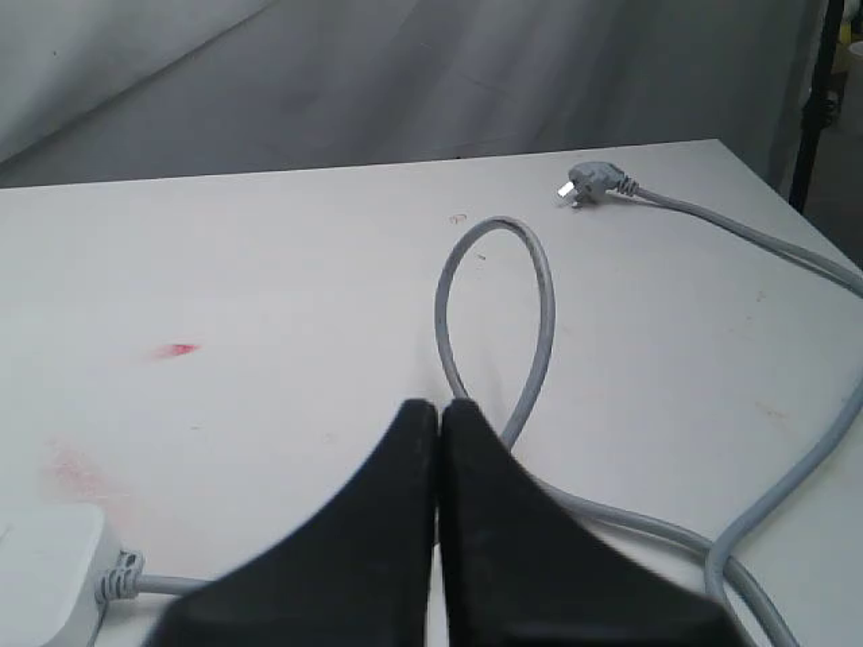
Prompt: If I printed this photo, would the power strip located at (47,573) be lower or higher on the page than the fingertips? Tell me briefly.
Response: The power strip located at (47,573) is lower in the photo.

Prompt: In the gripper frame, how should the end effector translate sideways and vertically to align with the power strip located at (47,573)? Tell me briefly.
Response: Shift 0.152m to the left and 0.122m down.

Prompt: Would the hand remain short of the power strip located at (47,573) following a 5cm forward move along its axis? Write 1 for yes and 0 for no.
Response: 1

